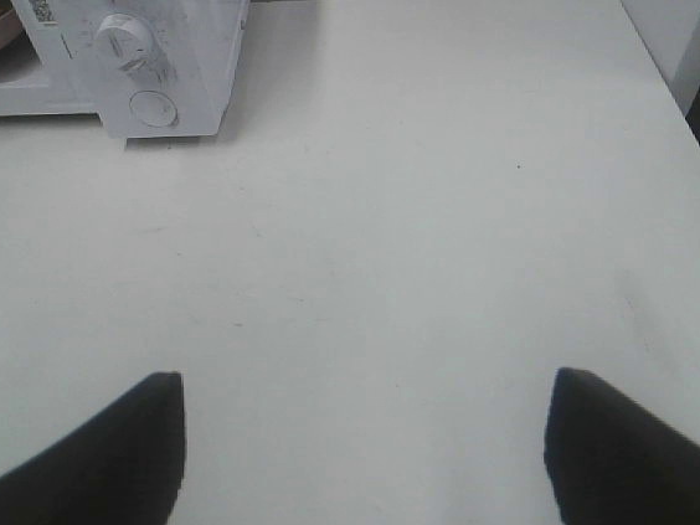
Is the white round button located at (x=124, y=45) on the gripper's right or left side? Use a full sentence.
In this image, the white round button located at (x=124, y=45) sits on the gripper's left.
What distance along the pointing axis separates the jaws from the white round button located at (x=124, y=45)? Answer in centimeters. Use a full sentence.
The forward distance from the fingertips along the gripper's pointing direction to the white round button located at (x=124, y=45) is 36.0 cm.
